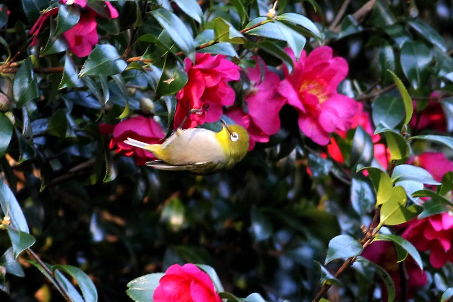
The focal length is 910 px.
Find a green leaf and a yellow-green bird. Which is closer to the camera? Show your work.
Green leaf: pixel (405, 97), depth ≈ 66.4 cm
Yellow-green bird: pixel (198, 149), depth ≈ 75.7 cm
Compare the depths: 66.4 < 75.7
Closer to the camera: green leaf
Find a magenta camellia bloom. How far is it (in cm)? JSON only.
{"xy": [318, 93], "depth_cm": 81.3}
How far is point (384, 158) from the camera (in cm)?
96.0
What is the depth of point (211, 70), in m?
0.69
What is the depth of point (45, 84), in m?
0.76
